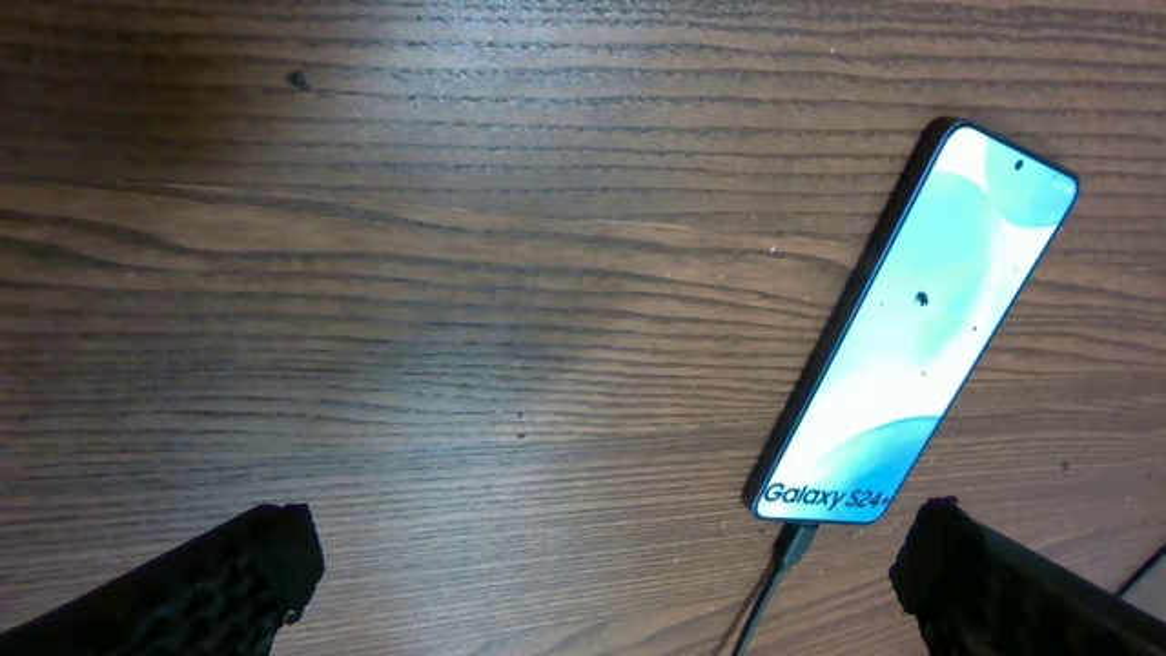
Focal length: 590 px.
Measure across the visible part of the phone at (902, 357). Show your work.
Real size: about 15.6 cm
Edges: (820, 522), (1010, 144)
Apparent size = sqrt((1010 - 820)^2 + (522 - 144)^2) = 423 px
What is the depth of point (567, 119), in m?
0.149
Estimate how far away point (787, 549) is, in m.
0.252
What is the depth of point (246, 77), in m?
0.123
